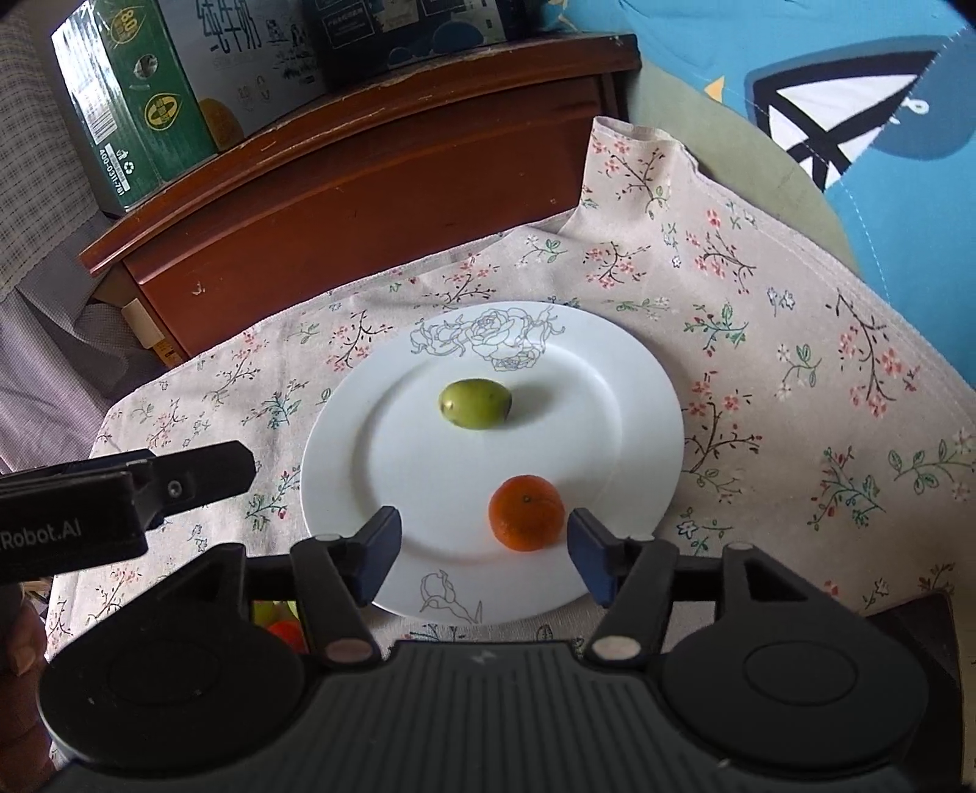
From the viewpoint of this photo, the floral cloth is 0.169 metres away.
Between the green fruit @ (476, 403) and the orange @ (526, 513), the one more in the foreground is the orange.
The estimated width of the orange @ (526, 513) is 0.031 metres.
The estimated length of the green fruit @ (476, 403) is 0.038 metres.
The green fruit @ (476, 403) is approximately 0.026 metres in width.
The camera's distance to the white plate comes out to 0.229 metres.
